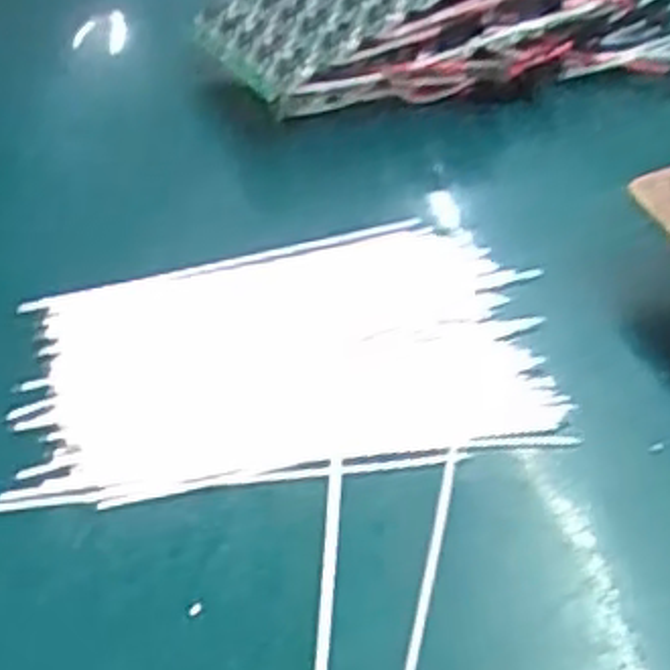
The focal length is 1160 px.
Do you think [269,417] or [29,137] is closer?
[269,417]

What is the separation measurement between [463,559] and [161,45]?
0.341 meters

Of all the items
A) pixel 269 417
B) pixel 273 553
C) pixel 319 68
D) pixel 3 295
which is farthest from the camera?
pixel 319 68

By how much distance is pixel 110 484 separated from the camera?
1.141 feet

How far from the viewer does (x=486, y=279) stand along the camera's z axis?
0.416m

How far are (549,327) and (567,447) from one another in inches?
2.20

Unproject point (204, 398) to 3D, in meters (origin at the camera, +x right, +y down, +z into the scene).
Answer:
(-0.041, 0.020, 0.367)

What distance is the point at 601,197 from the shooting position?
45.3 cm

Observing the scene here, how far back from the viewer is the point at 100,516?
1.117ft

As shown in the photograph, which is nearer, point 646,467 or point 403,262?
point 646,467

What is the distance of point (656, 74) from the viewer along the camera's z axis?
1.680 feet

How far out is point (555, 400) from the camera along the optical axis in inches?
14.56

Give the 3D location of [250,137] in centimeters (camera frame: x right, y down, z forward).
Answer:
(-3.7, -8.6, 51.2)

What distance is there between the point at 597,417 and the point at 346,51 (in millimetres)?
205

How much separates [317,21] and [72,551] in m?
0.277

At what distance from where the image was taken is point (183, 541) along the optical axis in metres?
0.330

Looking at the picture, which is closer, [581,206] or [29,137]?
[581,206]

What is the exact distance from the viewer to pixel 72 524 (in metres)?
0.339

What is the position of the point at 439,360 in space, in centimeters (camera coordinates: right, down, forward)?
(3.4, 0.8, 38.0)

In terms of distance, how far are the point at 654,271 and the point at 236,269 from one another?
5.90 inches

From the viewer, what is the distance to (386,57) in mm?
499

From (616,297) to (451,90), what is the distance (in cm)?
14.6

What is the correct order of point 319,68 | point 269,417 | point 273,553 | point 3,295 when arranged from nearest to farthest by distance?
1. point 273,553
2. point 269,417
3. point 3,295
4. point 319,68
